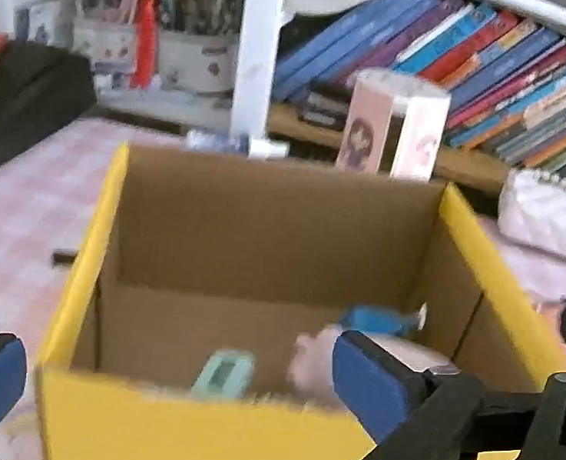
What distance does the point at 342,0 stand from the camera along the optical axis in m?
0.63

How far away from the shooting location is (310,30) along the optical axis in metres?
0.71

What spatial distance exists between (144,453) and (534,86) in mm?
646

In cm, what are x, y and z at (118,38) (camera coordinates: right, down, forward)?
(-24.3, -29.1, 81.0)

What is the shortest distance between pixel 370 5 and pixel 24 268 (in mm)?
507

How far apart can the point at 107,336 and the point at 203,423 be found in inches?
7.53

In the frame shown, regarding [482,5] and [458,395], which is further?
[482,5]

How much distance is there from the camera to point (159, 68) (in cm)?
83.7

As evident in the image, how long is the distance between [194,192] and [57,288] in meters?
0.13

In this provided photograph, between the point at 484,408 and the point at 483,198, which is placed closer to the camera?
the point at 484,408

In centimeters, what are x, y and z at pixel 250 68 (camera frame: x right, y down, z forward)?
(-3.4, -18.5, 64.3)

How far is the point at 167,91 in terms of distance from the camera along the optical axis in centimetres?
79.8

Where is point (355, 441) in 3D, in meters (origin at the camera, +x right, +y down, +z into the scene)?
(0.031, 0.085, 0.221)

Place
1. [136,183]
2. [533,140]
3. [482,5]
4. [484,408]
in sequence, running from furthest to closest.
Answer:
[533,140] → [482,5] → [136,183] → [484,408]

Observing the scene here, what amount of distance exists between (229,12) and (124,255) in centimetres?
54.2

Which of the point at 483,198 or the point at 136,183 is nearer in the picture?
the point at 136,183

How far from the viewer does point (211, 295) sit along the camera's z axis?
437 millimetres

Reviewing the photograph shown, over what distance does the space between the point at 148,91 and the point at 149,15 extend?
159mm

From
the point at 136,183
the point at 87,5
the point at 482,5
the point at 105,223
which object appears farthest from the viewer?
the point at 87,5

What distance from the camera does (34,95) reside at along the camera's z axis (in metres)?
0.62

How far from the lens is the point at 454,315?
37.3cm

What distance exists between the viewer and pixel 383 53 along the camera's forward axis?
0.69m

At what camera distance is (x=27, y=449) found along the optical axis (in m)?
0.28
